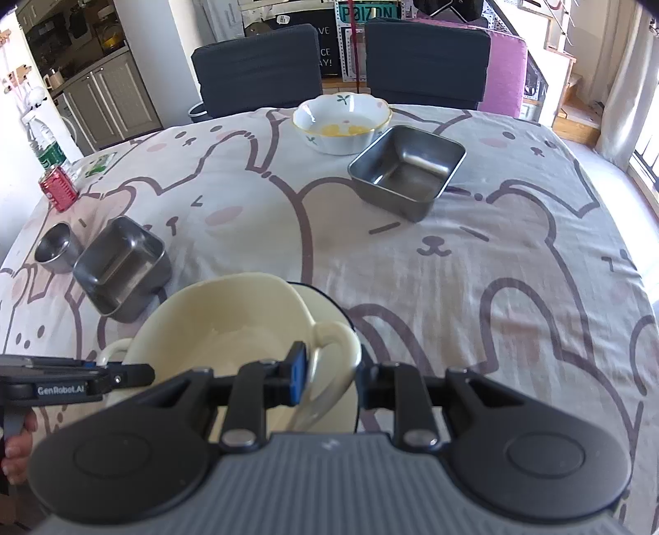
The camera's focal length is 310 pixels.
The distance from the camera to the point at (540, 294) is 261 millimetres.
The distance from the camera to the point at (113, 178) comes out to 472 millimetres.
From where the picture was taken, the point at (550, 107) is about 1510 millimetres away.
